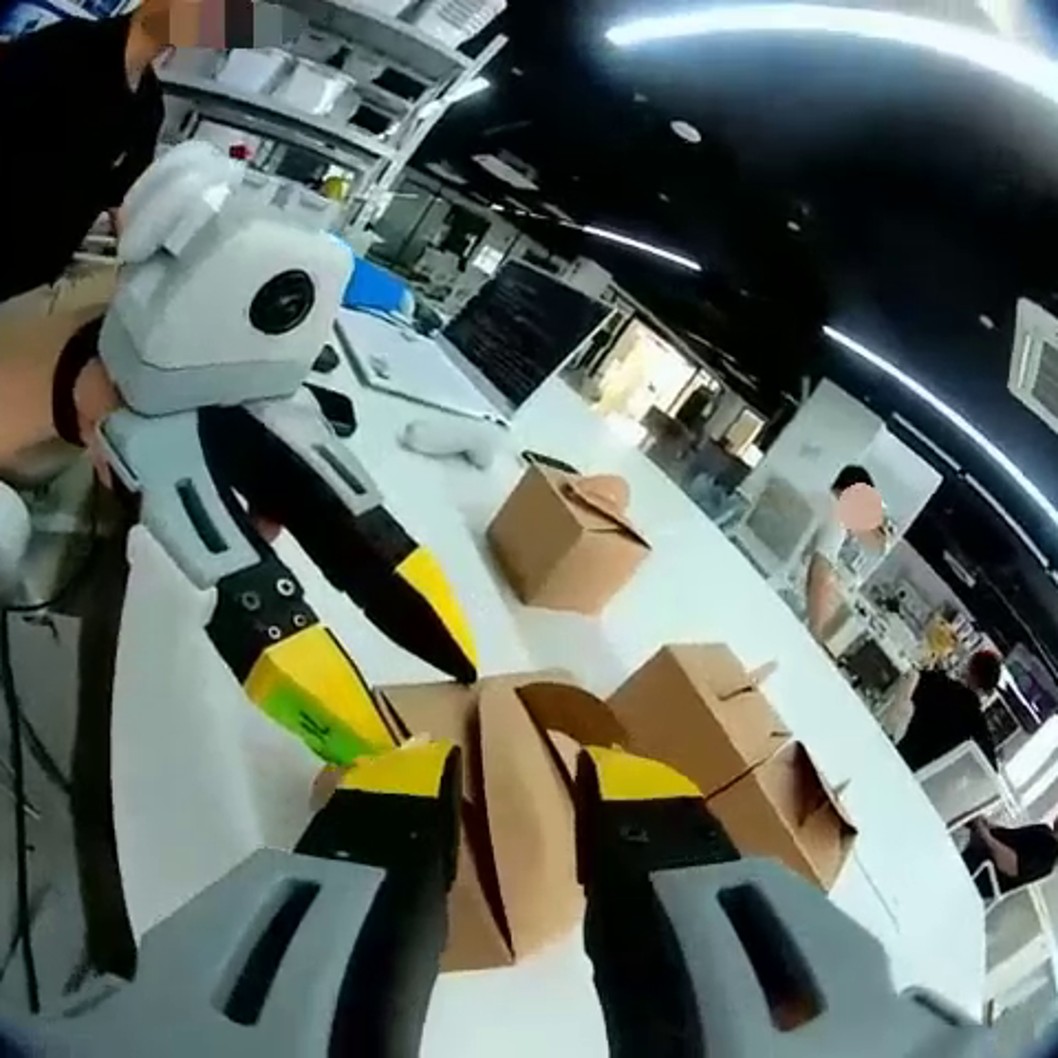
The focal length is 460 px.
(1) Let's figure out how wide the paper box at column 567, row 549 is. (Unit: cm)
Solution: around 13.9 cm
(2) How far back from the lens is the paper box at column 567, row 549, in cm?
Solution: around 34.8 cm
